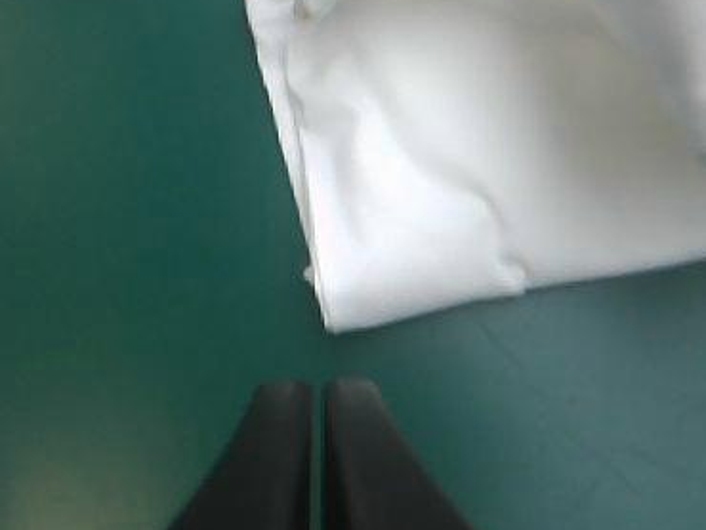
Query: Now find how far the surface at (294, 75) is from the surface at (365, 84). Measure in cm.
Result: 2.9 centimetres
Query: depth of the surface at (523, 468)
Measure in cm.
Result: 35.5 centimetres
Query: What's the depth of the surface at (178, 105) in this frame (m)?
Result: 0.382 metres
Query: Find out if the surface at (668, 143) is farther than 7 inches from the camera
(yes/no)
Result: yes
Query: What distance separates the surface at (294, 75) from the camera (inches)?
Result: 14.7 inches
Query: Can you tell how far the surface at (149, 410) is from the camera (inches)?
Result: 14.5 inches
